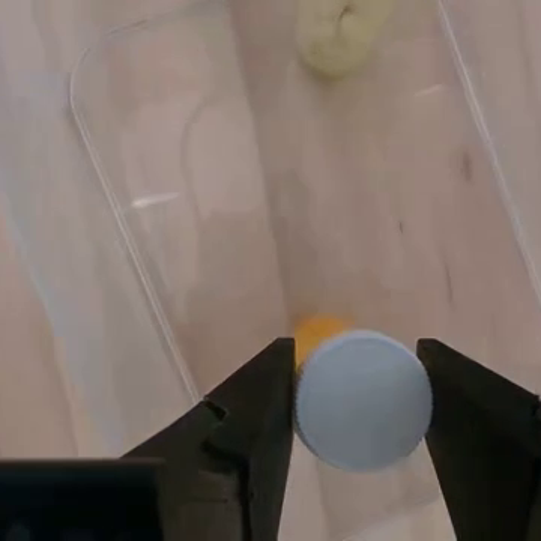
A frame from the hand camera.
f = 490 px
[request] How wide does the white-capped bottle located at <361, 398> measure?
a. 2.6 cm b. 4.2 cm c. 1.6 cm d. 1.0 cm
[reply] a
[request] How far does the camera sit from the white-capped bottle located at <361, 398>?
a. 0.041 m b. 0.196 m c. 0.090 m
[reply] c
